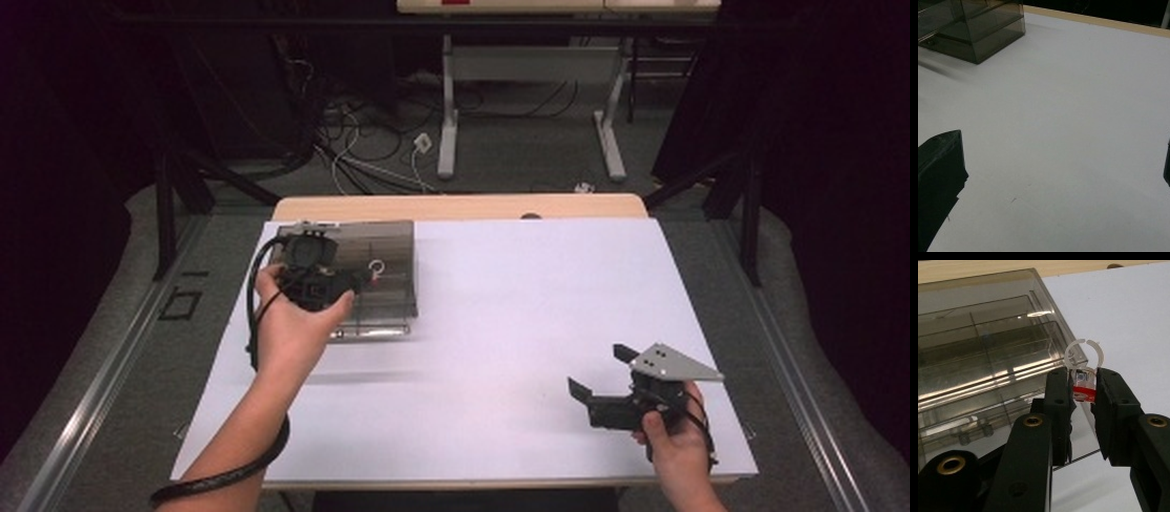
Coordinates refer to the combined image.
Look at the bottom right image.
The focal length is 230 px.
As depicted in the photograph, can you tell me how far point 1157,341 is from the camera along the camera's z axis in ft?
1.18

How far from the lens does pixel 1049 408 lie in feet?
0.27

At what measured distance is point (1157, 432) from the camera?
6.7cm

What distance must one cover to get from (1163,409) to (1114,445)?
0.27 m

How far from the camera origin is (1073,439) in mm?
277

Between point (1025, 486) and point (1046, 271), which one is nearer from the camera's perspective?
point (1025, 486)

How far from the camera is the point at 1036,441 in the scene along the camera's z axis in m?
0.07

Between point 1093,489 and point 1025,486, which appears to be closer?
point 1025,486

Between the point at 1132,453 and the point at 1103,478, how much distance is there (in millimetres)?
204

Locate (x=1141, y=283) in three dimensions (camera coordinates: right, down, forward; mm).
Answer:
(186, -197, 419)

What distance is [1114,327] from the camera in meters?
0.36

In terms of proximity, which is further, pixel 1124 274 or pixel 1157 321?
pixel 1124 274

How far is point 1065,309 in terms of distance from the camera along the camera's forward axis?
14.44 inches

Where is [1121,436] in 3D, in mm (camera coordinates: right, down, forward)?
(28, 18, 79)

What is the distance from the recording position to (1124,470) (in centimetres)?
26.7

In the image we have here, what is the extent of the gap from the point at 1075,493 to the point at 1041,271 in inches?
14.37

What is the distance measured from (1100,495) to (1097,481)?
0.048 feet

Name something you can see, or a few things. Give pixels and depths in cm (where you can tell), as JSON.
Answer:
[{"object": "smoky transparent organizer box", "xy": [950, 359]}, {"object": "clear plastic ring", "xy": [1084, 354]}, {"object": "small red tag", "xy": [1083, 389], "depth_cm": 9.8}]
